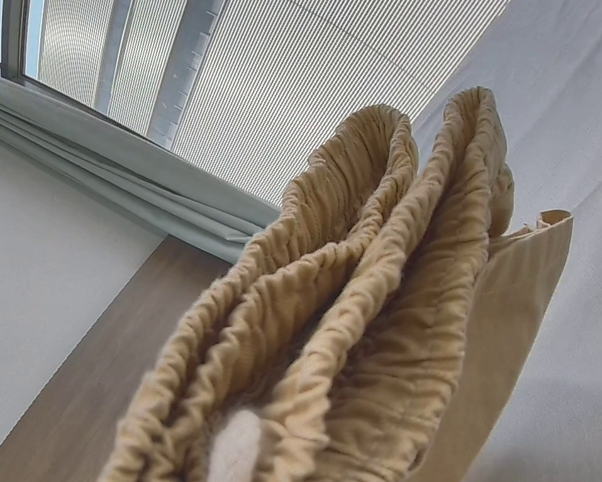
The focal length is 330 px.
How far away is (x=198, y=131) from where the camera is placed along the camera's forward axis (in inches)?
45.12

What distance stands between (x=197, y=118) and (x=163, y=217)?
0.395 m

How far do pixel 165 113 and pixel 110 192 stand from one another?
1.255 feet

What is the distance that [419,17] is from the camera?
2.856 ft

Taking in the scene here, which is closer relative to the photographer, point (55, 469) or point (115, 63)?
point (55, 469)

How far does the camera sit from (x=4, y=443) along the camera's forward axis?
0.508m

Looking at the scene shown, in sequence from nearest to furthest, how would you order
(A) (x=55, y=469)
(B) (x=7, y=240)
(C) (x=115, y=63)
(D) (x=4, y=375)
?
(A) (x=55, y=469), (D) (x=4, y=375), (B) (x=7, y=240), (C) (x=115, y=63)

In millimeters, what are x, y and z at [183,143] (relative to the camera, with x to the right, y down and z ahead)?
(-433, -386, 1179)

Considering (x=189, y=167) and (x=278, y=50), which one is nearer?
(x=278, y=50)

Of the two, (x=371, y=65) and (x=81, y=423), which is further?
(x=371, y=65)

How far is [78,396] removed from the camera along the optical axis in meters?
0.710

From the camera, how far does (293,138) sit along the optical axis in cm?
111.3

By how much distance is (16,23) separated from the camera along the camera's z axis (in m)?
0.955

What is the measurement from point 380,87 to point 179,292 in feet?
3.199

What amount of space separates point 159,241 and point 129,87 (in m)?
0.648

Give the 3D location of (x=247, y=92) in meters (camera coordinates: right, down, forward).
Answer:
(-0.161, -0.503, 1.055)

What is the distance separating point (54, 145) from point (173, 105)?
54.9 centimetres

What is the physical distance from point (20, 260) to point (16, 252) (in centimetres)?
4.9

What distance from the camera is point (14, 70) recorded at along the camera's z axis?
3.570ft

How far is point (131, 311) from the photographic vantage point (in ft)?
3.218

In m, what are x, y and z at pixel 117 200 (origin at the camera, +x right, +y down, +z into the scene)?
(-0.707, -0.175, 1.142)

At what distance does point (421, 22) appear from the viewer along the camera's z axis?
0.877 m

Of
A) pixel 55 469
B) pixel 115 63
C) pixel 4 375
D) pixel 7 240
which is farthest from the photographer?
pixel 115 63
